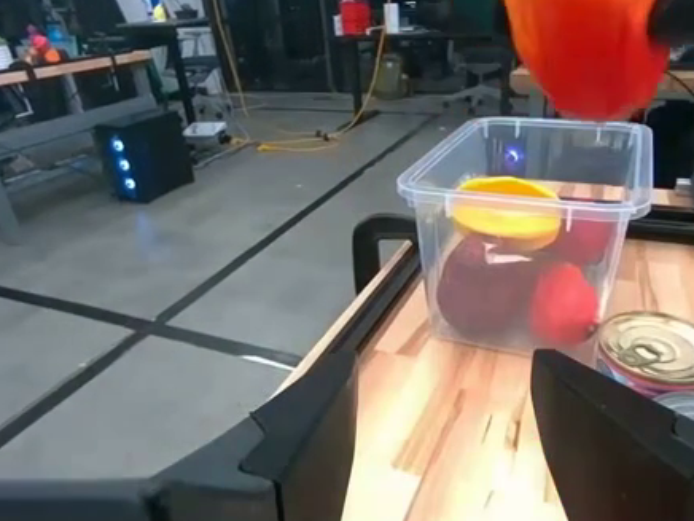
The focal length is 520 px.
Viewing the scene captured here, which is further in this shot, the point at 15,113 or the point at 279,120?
the point at 279,120

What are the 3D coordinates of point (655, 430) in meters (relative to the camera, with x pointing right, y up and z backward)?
(0.041, -0.023, -0.064)

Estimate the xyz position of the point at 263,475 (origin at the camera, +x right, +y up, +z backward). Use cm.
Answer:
(-0.9, -2.3, -5.7)

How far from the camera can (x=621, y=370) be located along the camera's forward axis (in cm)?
34.4

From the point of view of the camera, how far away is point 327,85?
5.419 meters

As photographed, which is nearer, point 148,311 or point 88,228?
point 148,311

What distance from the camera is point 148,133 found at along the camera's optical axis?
3.476m

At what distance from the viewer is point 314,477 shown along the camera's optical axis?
0.068 m

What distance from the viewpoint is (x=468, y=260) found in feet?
1.318

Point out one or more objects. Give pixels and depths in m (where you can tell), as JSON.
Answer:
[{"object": "clear tub", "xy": [532, 236]}, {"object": "orange slice", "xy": [506, 212], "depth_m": 0.359}]

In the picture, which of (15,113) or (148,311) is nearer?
(148,311)

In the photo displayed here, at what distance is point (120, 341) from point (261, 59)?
4185mm

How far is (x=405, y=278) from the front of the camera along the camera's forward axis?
21.53 inches

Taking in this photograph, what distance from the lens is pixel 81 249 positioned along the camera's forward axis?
2913 mm

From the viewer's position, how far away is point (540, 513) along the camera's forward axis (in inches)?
11.63

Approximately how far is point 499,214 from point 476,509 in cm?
19.7

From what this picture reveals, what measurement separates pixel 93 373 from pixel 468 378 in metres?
1.808

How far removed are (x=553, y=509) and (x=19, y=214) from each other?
12.747 ft
